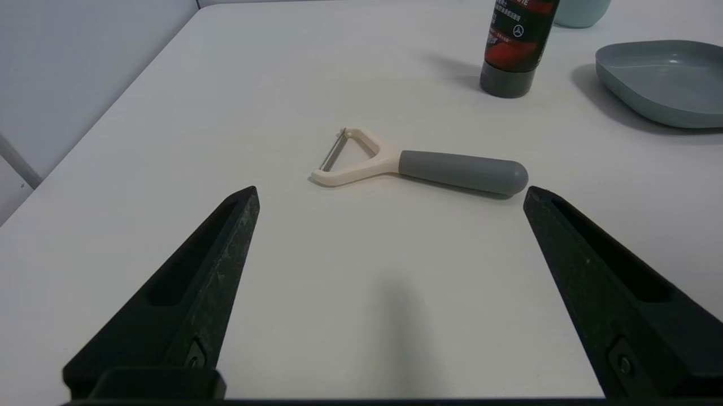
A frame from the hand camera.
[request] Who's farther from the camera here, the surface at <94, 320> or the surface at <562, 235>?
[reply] the surface at <94, 320>
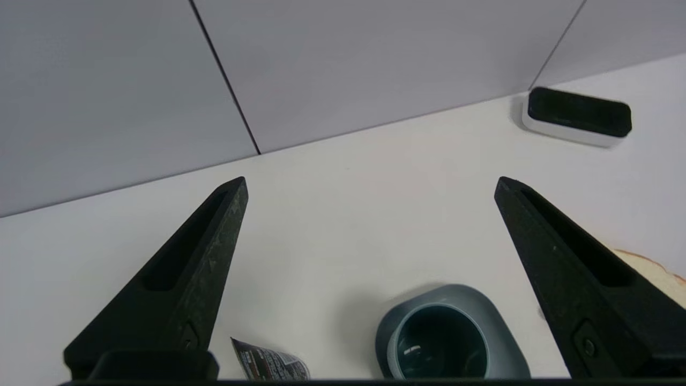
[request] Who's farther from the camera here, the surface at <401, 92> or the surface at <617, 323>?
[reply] the surface at <401, 92>
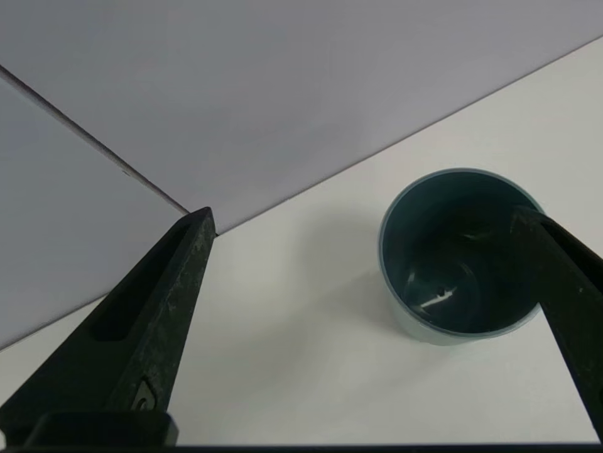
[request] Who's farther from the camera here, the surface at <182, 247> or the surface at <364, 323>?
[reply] the surface at <364, 323>
